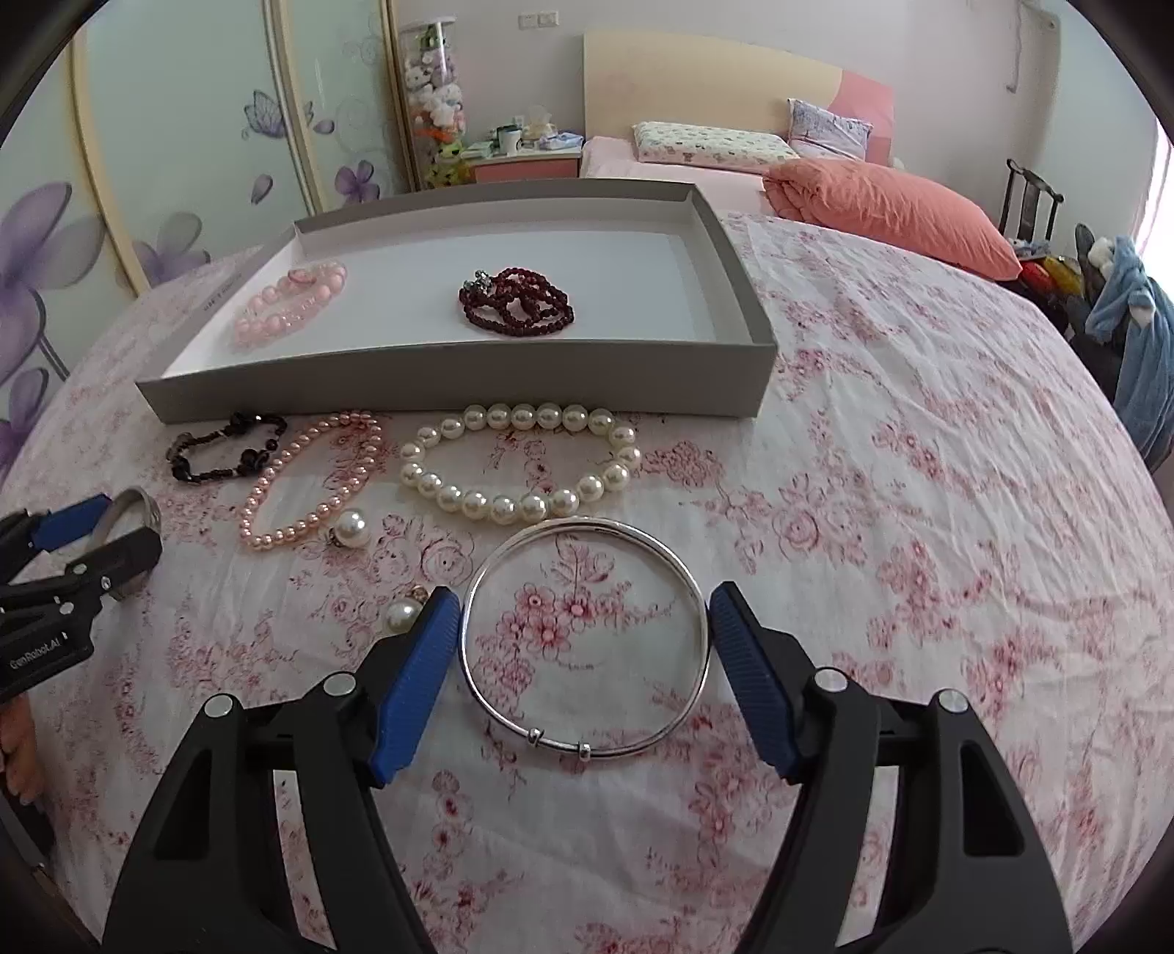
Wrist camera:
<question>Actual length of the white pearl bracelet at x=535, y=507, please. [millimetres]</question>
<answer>82 millimeters</answer>
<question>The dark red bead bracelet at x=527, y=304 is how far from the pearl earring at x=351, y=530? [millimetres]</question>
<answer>132 millimeters</answer>
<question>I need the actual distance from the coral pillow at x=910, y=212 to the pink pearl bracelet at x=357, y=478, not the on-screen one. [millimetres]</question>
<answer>1237 millimeters</answer>
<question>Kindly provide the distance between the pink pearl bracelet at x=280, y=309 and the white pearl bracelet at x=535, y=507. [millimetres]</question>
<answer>245 millimeters</answer>
